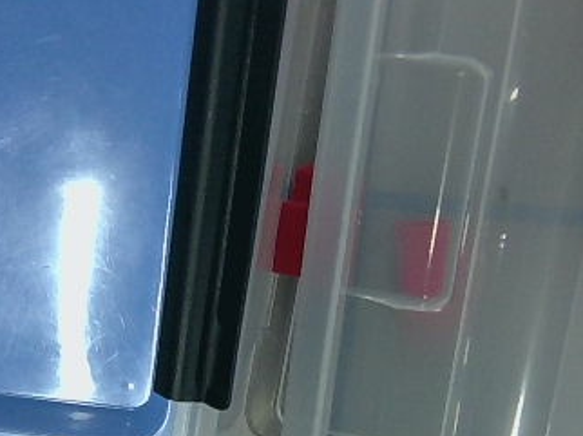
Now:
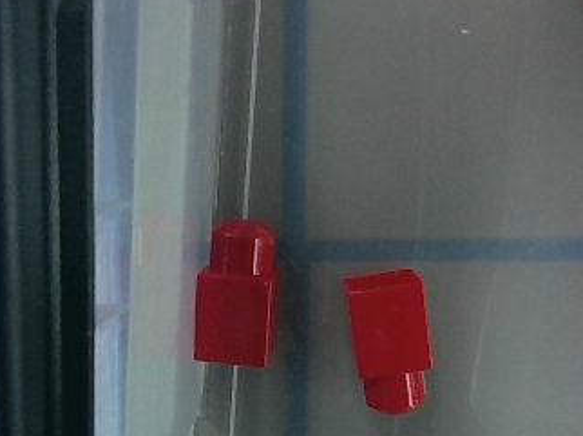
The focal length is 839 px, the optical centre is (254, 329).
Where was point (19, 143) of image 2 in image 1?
[227, 54]
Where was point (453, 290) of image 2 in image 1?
[481, 242]
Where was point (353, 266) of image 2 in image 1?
[403, 214]
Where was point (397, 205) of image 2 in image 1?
[443, 167]
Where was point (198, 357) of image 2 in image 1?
[273, 269]
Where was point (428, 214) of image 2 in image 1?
[467, 177]
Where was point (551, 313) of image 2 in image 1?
[558, 269]
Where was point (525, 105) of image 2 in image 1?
[554, 97]
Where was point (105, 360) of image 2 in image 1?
[261, 216]
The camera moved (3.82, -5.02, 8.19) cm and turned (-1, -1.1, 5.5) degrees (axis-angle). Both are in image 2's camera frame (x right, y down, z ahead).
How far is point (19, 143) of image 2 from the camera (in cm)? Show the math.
Match in image 1: (227, 54)
Lens distortion: small
With the camera's turn undone = (227, 54) rotated by (1, 1.1, -5.5) degrees = (216, 41)
Shift in x = 216 - 19 = 197 px
Pixels from centre = 216 - 254 = -38 px
Depth = (focal length * move right - pixels from centre * move ahead) / shift = (839 * 3.82 - (-38) * 8.19) / 197 = (3204.98 - (-311.22)) / 197 = 3516.2 / 197 = 17.8 cm
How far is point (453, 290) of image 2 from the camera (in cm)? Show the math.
Match in image 1: (481, 242)
Lens distortion: small
With the camera's turn undone = (481, 242) rotated by (1, 1.1, -5.5) degrees = (489, 204)
Shift in y = 204 - 290 = -86 px
Pixels from centre = 204 - 329 = -125 px
Depth = (focal length * move down - pixels from centre * move ahead) / shift = (839 * (-5.02) - (-125) * 8.19) / (-86) = (-4211.78 - (-1023.75)) / (-86) = -3188.03 / (-86) = 37.1 cm
